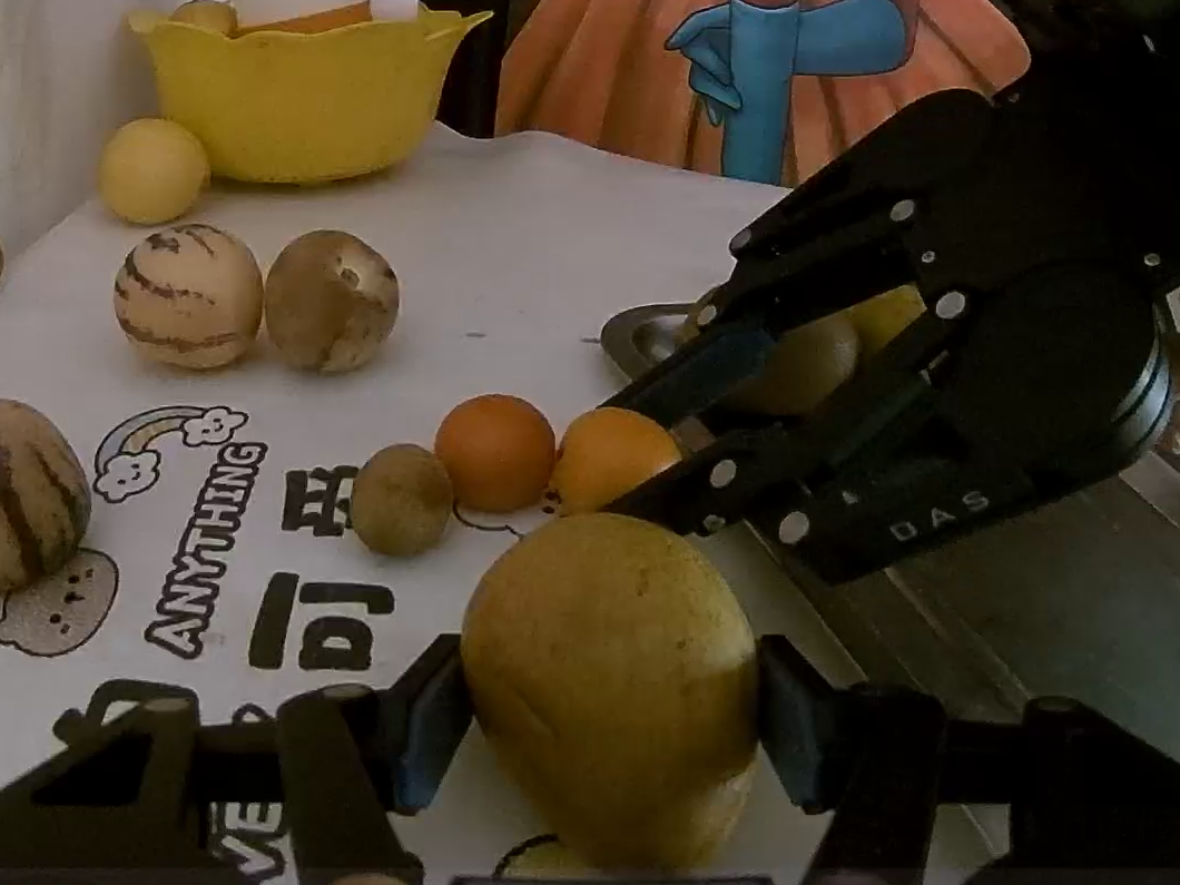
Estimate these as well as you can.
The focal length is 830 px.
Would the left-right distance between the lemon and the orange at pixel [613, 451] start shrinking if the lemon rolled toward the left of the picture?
no
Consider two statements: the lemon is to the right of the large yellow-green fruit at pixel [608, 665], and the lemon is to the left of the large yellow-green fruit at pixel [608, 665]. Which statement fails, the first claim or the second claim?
the first claim
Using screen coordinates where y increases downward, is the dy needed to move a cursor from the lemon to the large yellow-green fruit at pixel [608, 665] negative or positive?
positive
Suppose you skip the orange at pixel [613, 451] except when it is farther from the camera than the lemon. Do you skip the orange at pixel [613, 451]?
yes
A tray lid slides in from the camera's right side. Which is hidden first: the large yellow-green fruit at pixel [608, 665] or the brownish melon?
the large yellow-green fruit
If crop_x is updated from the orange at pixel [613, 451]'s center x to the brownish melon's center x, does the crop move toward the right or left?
left
